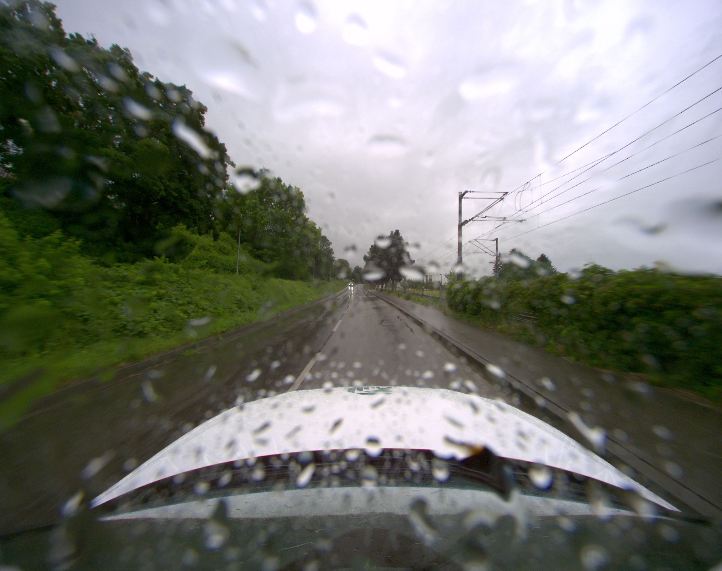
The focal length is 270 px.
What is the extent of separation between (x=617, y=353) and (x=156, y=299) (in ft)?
34.7

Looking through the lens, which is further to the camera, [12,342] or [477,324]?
[477,324]

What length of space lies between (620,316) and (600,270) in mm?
961

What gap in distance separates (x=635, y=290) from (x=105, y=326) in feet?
32.0

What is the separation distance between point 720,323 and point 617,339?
1.23m

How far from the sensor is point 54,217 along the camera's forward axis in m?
12.6

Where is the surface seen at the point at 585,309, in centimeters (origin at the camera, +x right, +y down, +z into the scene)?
(388, 44, 477)

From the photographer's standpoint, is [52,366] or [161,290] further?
[161,290]

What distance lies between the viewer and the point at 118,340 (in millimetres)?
5889

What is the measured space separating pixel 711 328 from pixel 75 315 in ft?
33.1

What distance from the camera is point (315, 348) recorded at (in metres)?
6.72

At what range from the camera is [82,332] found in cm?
543

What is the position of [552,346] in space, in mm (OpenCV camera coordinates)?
(3820, 1265, 5535)

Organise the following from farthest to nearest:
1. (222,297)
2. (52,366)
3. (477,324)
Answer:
(222,297), (477,324), (52,366)

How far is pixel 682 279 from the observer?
3.78m

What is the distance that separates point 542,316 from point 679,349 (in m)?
2.82

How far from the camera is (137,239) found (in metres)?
16.7

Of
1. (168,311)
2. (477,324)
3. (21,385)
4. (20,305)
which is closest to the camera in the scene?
(21,385)

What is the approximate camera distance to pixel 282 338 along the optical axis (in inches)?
313

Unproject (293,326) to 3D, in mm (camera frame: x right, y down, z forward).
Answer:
(-2784, 1591, 10371)

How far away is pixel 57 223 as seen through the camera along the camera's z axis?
11.5m

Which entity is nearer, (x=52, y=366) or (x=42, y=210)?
(x=52, y=366)

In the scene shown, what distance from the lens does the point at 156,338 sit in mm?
6301
